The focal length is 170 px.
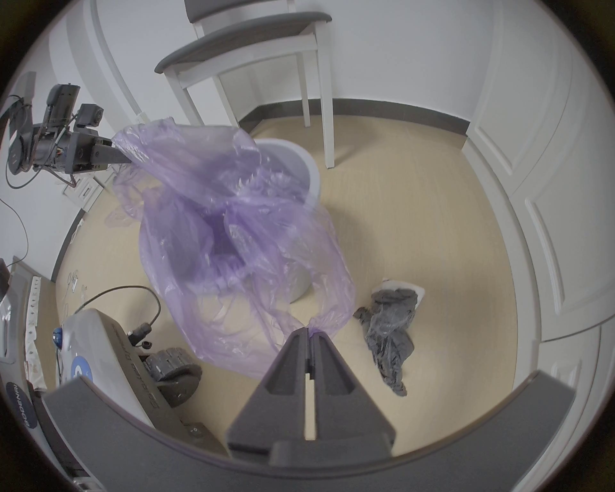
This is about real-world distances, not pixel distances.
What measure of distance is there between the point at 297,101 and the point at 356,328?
3.376 feet

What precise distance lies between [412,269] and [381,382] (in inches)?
9.56

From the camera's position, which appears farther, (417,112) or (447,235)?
(417,112)

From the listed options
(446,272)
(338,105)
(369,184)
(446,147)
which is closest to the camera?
(446,272)

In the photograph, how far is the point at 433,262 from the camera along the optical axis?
0.332m

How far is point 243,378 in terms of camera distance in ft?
0.882

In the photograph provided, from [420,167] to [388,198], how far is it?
0.231 meters

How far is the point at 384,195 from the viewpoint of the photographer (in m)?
0.440

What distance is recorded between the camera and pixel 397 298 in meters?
0.237

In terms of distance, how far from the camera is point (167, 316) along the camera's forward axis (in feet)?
1.128

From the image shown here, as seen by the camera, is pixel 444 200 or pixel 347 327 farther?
pixel 444 200

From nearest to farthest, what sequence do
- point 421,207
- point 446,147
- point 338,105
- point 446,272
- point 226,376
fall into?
point 226,376
point 446,272
point 421,207
point 446,147
point 338,105

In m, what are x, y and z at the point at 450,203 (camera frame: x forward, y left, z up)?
(0.400, -0.437, 0.130)

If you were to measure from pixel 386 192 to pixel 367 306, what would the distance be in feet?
1.067

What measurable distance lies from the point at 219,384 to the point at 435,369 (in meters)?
0.446

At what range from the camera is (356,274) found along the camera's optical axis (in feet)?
1.137

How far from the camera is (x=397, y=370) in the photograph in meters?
0.198

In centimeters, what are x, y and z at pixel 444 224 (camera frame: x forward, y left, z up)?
(37.3, -37.4, 6.1)

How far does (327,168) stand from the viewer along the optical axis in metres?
0.522

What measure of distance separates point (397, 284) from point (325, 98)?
1.506 feet

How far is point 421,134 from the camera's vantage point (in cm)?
59.6

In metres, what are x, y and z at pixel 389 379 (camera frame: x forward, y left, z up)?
(0.204, -0.130, -0.212)

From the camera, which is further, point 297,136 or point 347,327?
point 297,136
